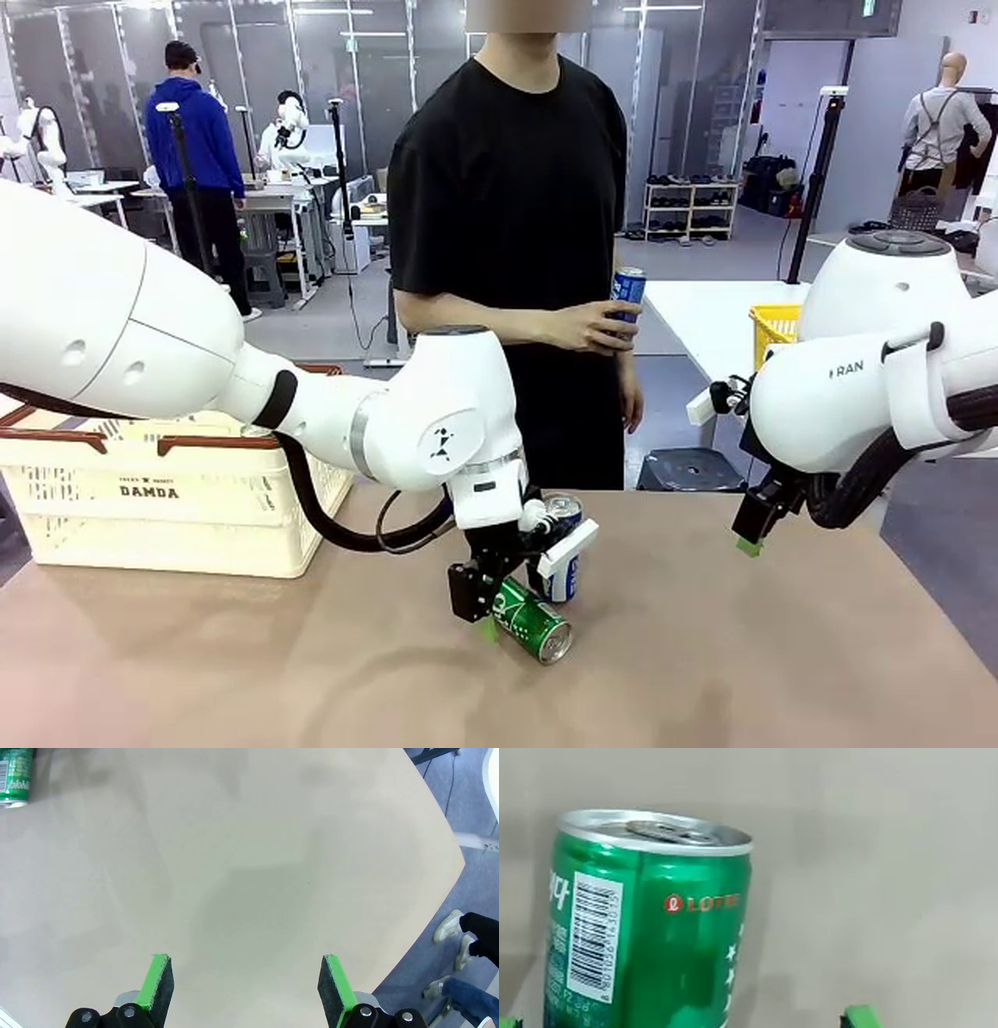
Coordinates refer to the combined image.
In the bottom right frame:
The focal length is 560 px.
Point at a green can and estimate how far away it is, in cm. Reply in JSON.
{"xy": [640, 1017], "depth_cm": 12.7}
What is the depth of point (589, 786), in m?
0.167
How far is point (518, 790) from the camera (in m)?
0.169
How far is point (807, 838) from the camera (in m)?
0.167
